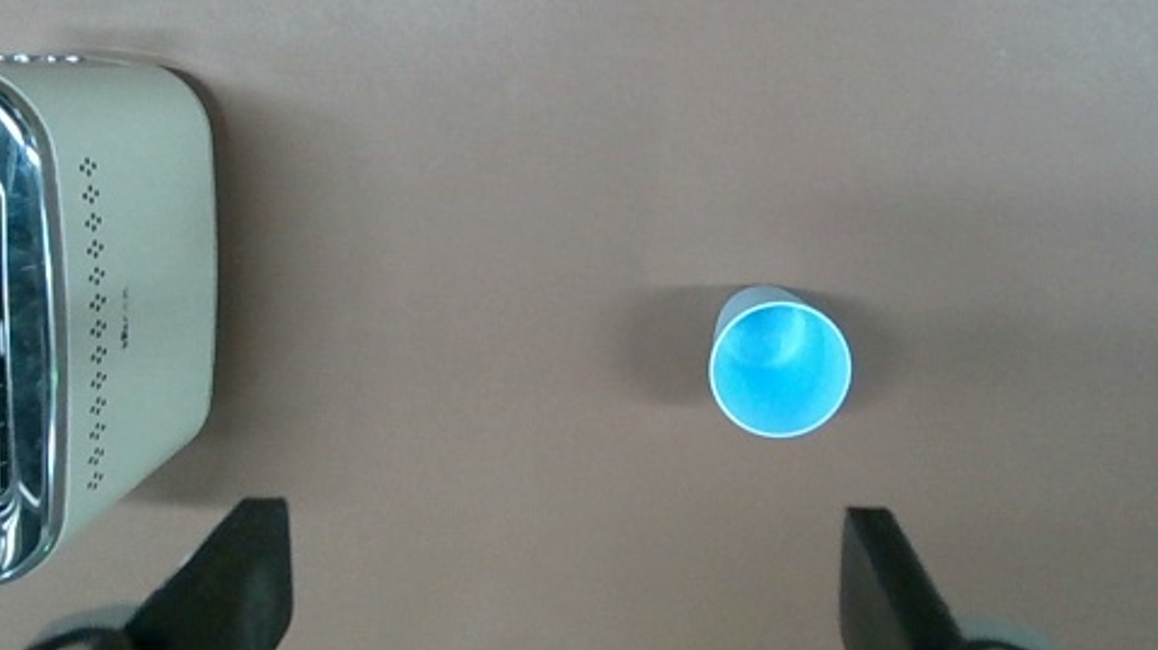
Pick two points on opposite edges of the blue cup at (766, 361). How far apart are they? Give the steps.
Real size ≈ 8.4 cm
Edges: (711, 361), (849, 361)
Apparent size = 849 − 711 = 138 px
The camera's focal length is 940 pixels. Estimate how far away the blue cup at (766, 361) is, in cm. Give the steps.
Depth = focal length × real size / apparent size = 940 × 8.4 / 138 = 57.2 cm
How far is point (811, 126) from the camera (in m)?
0.574
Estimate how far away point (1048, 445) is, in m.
0.599
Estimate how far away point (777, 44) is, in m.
0.568
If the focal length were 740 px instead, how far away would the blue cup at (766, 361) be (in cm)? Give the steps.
Depth = focal length × real size / apparent size = 740 × 8.4 / 138 = 45.0 cm
